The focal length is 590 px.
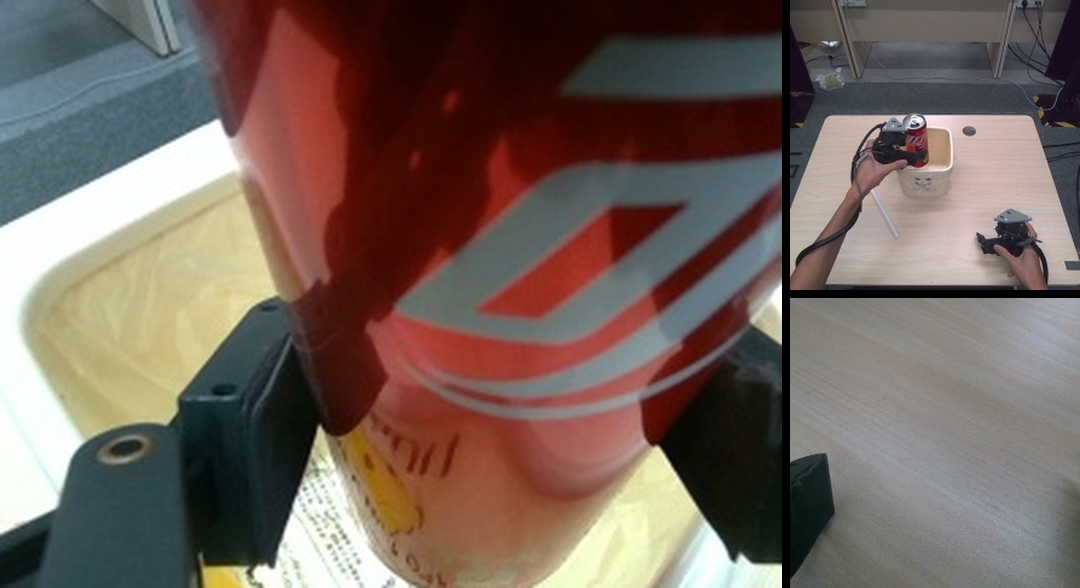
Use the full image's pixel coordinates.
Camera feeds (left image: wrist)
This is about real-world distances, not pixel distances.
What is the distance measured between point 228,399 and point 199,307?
130mm

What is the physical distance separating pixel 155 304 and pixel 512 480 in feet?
0.449

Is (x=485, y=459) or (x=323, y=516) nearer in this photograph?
(x=485, y=459)

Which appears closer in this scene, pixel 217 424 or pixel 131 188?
pixel 217 424

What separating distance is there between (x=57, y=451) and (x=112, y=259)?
2.25 inches

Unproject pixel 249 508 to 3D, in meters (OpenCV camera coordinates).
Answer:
(-0.017, 0.026, 0.073)

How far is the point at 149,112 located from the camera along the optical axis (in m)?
1.455

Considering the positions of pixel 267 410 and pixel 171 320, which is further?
pixel 171 320

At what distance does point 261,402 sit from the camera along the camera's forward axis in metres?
0.074

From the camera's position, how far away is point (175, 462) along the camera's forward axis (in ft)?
0.215

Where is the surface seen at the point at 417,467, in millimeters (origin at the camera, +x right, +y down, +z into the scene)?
(4, 22, 75)

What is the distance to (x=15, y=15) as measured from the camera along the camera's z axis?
1.711 meters

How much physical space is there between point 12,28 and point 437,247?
6.729 feet

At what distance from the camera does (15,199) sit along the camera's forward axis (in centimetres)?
127.7

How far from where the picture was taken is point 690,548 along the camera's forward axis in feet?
0.359

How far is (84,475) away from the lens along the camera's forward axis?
6.4 cm

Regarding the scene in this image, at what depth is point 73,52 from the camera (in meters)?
1.600
